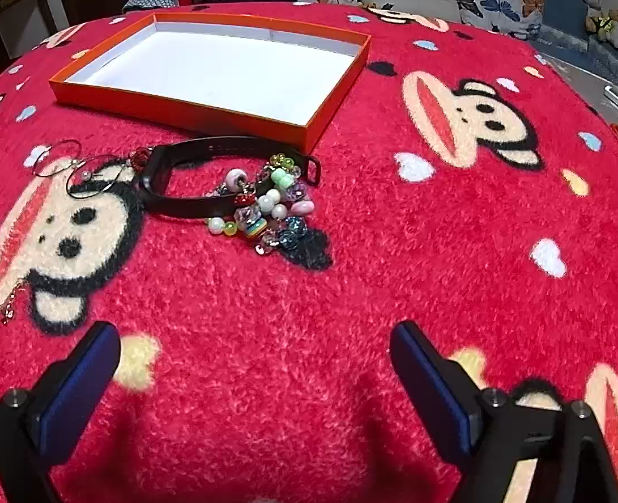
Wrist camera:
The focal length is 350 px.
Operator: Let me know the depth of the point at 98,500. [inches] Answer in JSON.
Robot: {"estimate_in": 4.3}
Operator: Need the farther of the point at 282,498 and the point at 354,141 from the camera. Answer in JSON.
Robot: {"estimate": "point at 354,141"}
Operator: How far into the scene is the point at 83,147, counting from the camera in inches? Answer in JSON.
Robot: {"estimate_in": 9.5}
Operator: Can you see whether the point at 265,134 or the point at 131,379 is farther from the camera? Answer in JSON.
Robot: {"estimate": "point at 265,134"}
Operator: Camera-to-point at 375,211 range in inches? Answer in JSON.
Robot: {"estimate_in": 8.5}
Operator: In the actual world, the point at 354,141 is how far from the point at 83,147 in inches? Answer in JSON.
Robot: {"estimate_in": 9.0}
